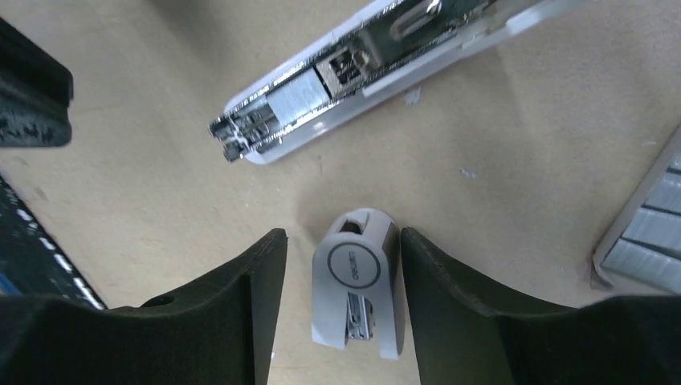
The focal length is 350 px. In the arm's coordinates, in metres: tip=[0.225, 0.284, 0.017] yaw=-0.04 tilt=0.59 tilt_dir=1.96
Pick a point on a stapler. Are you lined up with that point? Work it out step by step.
Stapler: pixel (358, 281)
Going straight down, the gripper lands at: (343, 233)
Offset right in the picture ~ 0.011 m
Offset up in the picture ~ -0.010 m
Picture right, in the arm's axes = (cos(yaw), sin(yaw)) = (cos(-0.04), sin(-0.04)) = (0.999, -0.040)
Picture up, in the arm's axes = (-sin(yaw), cos(yaw)) = (0.040, 0.999)
Move = offset right * picture right + offset up * picture up = 0.011 * (0.999, -0.040) + (-0.010) * (0.040, 0.999) = (0.011, -0.010) m
Target = tip + move = (0.225, 0.284) + (0.011, -0.010) = (0.236, 0.274) m
Distance to move = sqrt(0.011**2 + (-0.010)**2) = 0.015 m
Lined up (within 0.02 m)? 0.015 < 0.02, so yes
